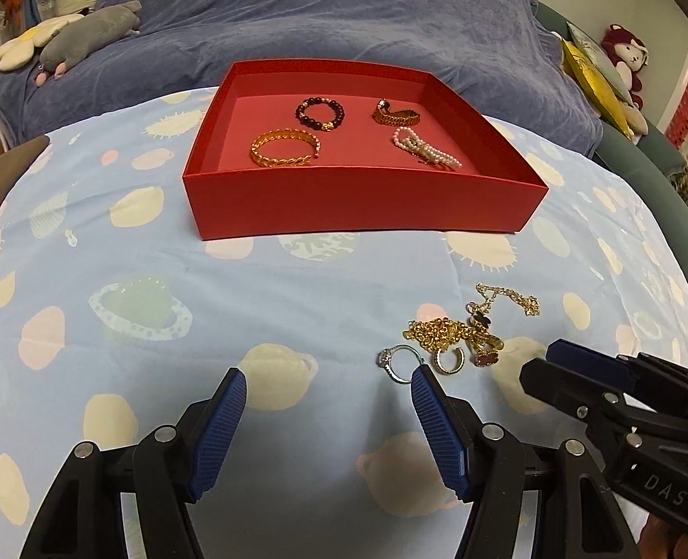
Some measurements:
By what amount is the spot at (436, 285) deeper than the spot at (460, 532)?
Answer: It's 8 centimeters farther away.
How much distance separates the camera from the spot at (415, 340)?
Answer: The depth is 16 centimeters.
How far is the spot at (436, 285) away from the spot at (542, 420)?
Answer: Roughly 11 centimeters.
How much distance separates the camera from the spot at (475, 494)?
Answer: Somewhere near 6 centimeters.
